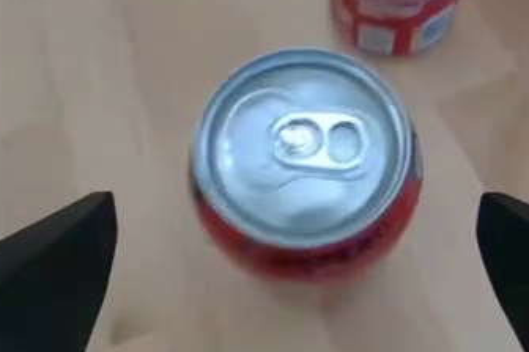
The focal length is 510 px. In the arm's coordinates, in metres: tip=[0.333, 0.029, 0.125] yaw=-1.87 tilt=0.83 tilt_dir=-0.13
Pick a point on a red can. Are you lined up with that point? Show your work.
Red can: at (304, 161)
Going straight down, the gripper lands at: (308, 246)
Offset right in the image ≈ 0.001 m
Offset up in the image ≈ 0.021 m
Image right, in the arm's axes = (cos(yaw), sin(yaw)) = (cos(-1.87), sin(-1.87)) = (-0.295, -0.956)
Image up, in the arm's axes = (-sin(yaw), cos(yaw)) = (0.956, -0.295)
Move = offset right × image right + offset up × image up = 0.001 × (-0.295, -0.956) + 0.021 × (0.956, -0.295) = (0.020, -0.007) m
Goal = tip + move = (0.333, 0.029) + (0.020, -0.007) = (0.353, 0.022) m
Distance to move = √(0.020² + (-0.007)²) = 0.021 m
Lined up (within 0.02 m)? 0.021 ≥ 0.02, so no
